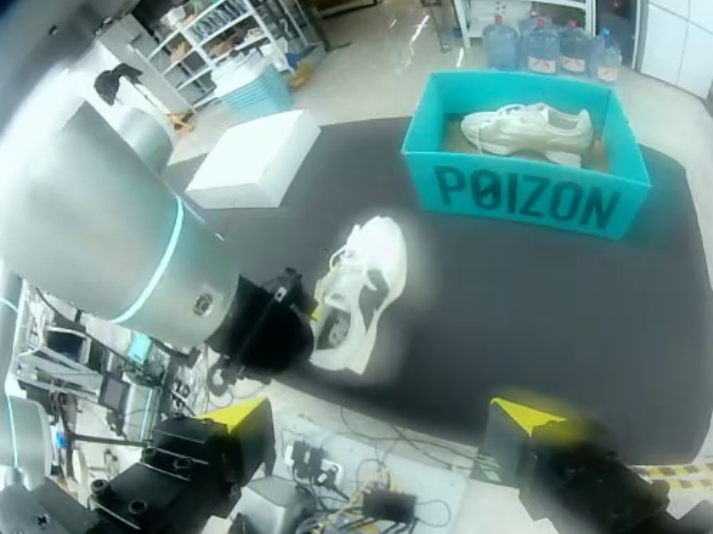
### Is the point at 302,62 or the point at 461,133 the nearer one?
the point at 461,133

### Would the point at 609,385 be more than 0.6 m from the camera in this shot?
nope

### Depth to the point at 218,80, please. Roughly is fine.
roughly 2.2 m

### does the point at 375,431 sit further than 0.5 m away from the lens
yep

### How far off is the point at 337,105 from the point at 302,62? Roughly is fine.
roughly 1.3 m

